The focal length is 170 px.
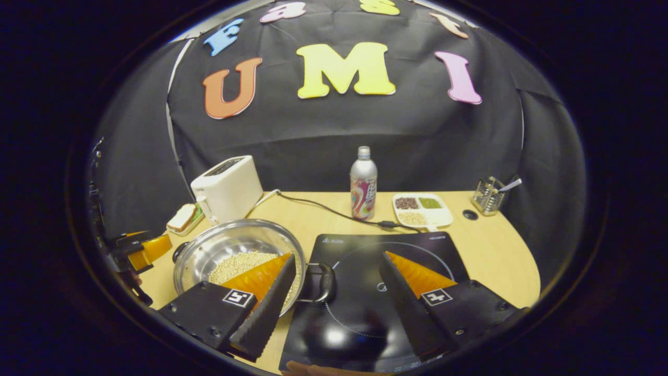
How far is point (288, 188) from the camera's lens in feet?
2.392

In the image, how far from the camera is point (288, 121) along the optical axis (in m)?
0.578

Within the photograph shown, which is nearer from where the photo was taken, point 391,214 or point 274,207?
point 391,214

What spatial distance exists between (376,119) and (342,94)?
6.47 inches

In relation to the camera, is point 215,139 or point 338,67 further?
point 215,139

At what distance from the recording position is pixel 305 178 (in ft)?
2.291

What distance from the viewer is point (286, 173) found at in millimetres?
690

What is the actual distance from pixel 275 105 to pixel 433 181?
2.428ft

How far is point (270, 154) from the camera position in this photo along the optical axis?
0.643m

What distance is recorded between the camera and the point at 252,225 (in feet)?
1.057

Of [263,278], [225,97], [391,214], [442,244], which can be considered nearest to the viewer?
[263,278]

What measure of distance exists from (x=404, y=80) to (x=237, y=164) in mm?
676

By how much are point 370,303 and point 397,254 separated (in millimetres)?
117

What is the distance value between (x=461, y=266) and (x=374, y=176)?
0.293 metres

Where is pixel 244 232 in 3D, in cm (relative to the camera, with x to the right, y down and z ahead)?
(-20.2, 10.1, 32.4)

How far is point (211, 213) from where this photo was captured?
37.8cm

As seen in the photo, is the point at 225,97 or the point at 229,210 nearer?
the point at 229,210

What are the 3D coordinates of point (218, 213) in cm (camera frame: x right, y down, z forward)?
(-32.7, 7.0, 38.2)

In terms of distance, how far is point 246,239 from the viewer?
326mm

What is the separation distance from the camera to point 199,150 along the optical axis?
613mm

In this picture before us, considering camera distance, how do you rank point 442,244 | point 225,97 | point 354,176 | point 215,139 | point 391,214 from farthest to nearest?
point 215,139 > point 225,97 > point 391,214 > point 354,176 > point 442,244

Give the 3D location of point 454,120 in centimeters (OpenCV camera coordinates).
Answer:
(47.7, -32.4, 48.5)

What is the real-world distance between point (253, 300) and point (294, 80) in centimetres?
70.8
